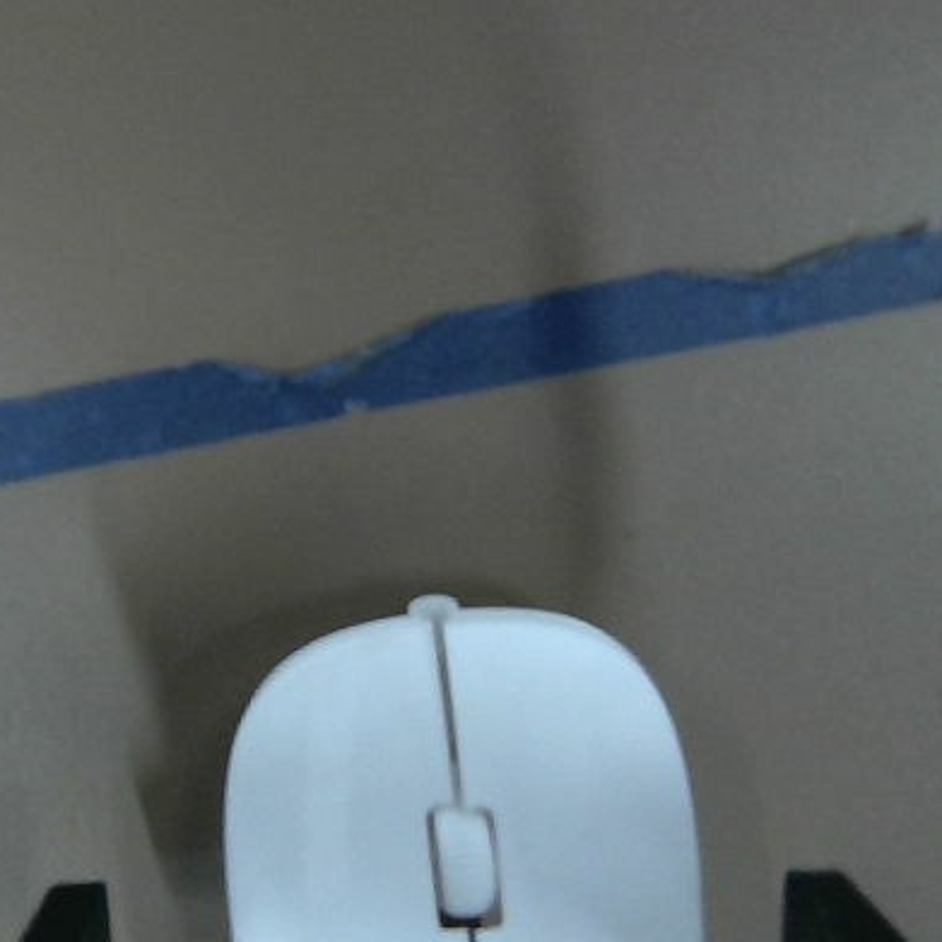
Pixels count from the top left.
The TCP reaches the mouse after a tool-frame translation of 0 centimetres right, 2 centimetres up and 3 centimetres back.
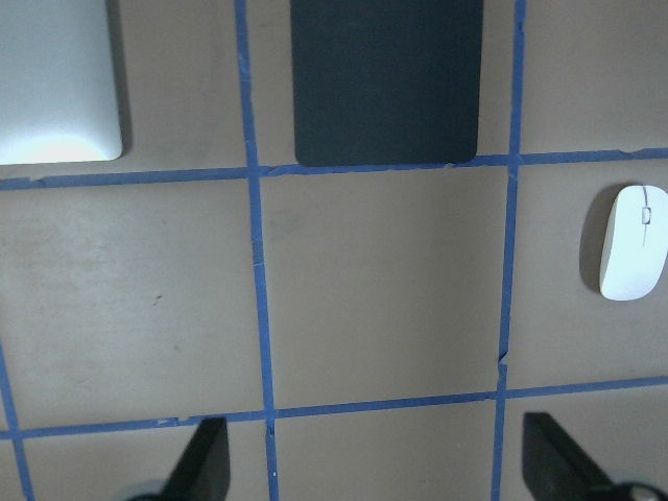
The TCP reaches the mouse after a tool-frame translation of 26 centimetres right, 4 centimetres up and 29 centimetres forward.
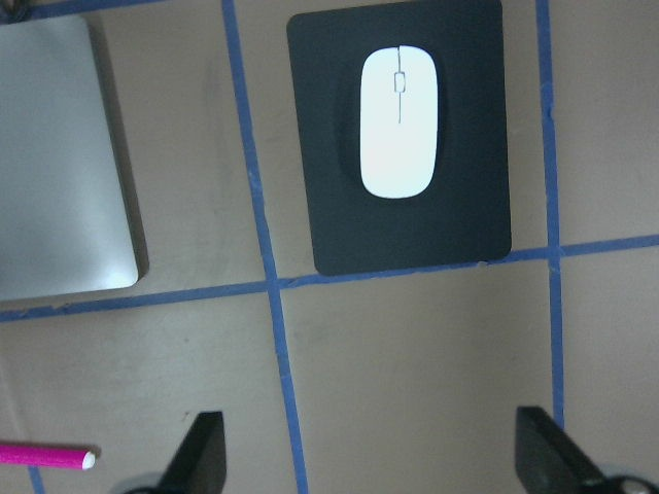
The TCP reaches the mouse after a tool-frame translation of 4 centimetres right, 15 centimetres up and 21 centimetres forward.
